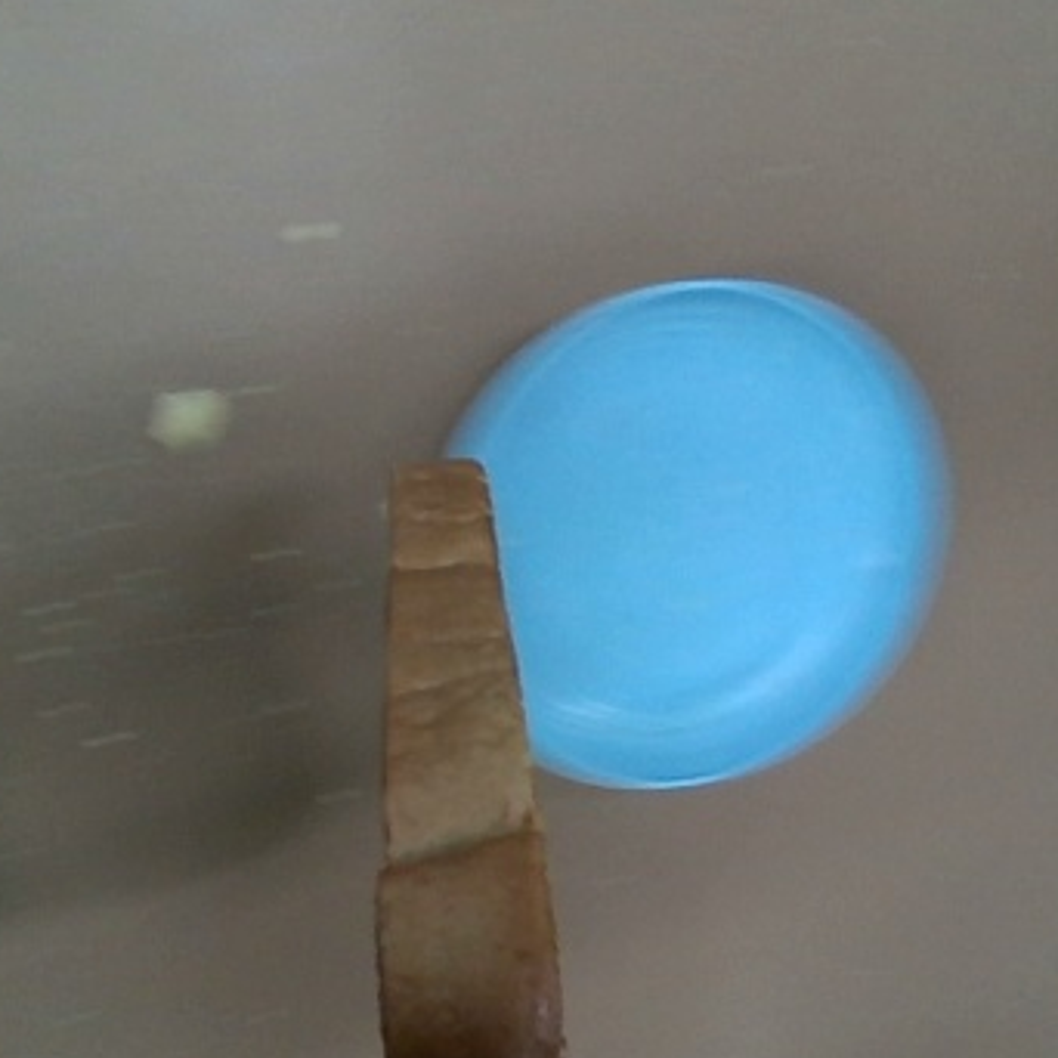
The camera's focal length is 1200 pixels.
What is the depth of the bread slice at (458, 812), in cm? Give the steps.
Physical span: about 1.6 cm
Endpoints: (384, 817), (536, 808)
Span in pixels = sqrt((536 - 384)^2 + (817 - 808)^2) = 152 px
Depth = focal length * physical span / span in pixels = 1200 * 1.6 / 152 = 12.6 cm
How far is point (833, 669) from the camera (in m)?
0.50
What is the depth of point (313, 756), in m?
0.47
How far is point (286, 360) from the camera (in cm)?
41.3
